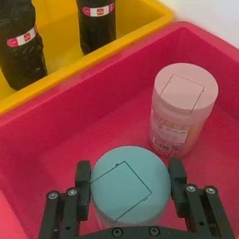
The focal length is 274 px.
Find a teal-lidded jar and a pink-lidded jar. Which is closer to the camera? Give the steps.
Teal-lidded jar: pixel (128, 186), depth ≈ 15.4 cm
Pink-lidded jar: pixel (182, 109), depth ≈ 20.0 cm
Comparison: 15.4 < 20.0
Answer: teal-lidded jar
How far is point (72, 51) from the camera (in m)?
0.356
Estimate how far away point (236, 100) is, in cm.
27.2
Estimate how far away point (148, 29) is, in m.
0.278
